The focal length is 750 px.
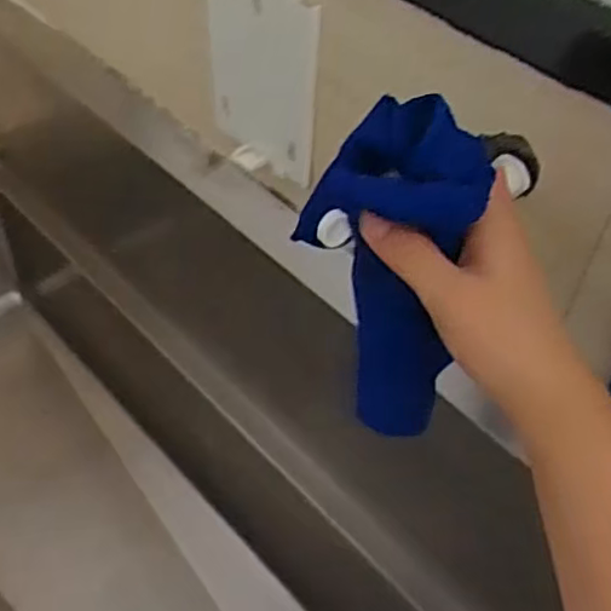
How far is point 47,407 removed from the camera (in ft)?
3.29

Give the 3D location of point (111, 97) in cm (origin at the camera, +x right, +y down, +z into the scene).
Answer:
(-19.1, -20.5, 74.7)

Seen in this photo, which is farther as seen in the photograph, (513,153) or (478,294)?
(513,153)

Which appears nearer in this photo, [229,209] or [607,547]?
[607,547]

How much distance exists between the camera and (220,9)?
54.5cm

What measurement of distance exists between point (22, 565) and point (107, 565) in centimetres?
9.5

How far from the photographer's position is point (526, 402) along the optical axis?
0.32m

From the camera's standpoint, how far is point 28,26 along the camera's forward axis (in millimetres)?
812

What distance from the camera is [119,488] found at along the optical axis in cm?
93.7

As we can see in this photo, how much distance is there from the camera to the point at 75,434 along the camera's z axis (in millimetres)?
977

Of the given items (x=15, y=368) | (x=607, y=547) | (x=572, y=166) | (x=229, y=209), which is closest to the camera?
(x=607, y=547)

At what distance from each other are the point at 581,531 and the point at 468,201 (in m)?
0.15

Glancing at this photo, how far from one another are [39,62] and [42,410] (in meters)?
0.44

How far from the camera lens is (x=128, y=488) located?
0.94 metres

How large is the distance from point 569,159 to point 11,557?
2.547 feet

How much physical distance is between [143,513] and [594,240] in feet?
2.26

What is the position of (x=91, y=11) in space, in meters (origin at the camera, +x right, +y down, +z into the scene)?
(-0.203, -0.280, 0.722)

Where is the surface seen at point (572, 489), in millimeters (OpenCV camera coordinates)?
(115, 79, 318)

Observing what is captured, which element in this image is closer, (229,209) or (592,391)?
(592,391)

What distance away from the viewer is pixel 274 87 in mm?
545

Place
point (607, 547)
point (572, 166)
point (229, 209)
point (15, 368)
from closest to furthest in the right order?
point (607, 547)
point (572, 166)
point (229, 209)
point (15, 368)

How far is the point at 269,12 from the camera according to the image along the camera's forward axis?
1.674 ft

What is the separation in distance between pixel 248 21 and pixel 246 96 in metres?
0.06
